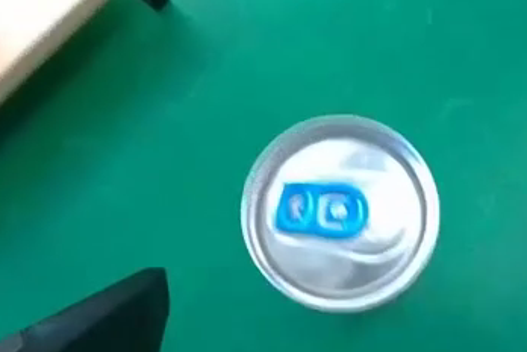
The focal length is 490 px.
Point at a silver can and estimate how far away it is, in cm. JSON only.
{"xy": [339, 205], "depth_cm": 13.1}
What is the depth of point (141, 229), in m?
0.280
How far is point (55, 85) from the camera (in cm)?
31.0
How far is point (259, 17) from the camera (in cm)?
30.1
